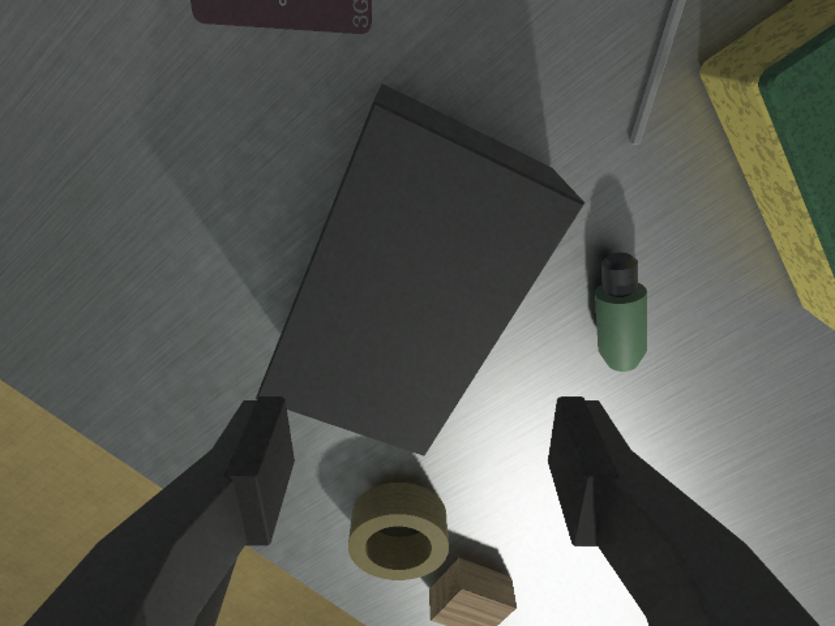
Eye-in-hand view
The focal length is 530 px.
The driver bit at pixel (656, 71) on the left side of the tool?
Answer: No.
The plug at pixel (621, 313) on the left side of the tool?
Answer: No.
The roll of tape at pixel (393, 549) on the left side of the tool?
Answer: Yes.
